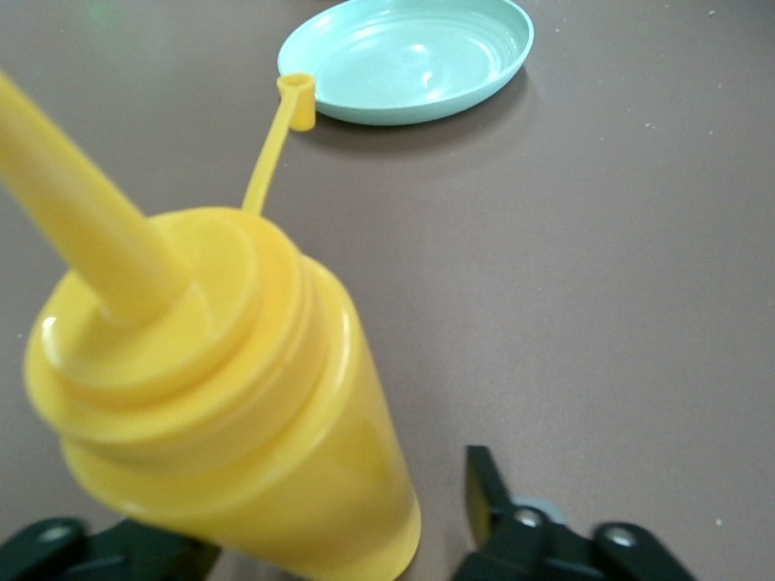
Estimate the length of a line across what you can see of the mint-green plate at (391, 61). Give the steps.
Real size ≈ 18.9 cm
Opposite edges: (279, 62), (522, 62)
Apparent size = 522 - 279 = 243 px
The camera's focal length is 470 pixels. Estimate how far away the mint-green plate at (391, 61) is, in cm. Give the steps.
Distance = focal length × real size / apparent size = 470 × 18.9 / 243 = 36.6 cm
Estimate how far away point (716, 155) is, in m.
0.28
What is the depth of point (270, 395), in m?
0.06
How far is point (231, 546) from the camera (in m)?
0.08
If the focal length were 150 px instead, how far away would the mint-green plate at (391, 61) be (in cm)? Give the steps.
Distance = focal length × real size / apparent size = 150 × 18.9 / 243 = 11.7 cm
